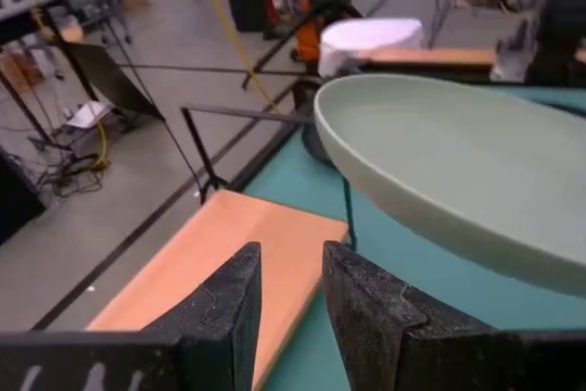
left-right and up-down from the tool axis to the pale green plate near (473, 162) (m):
right: 0.114; up: 0.005
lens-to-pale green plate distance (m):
0.209
